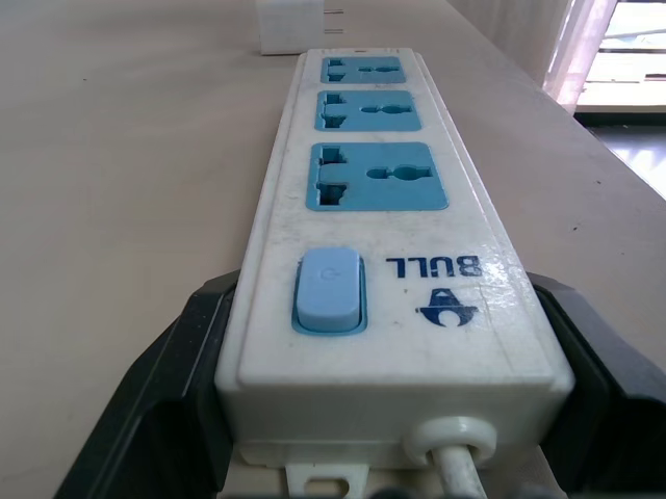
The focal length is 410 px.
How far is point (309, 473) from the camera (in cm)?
7.8
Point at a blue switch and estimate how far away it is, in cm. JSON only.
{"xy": [329, 301], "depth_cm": 6.8}
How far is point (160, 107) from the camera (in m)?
0.204
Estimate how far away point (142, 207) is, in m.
0.144
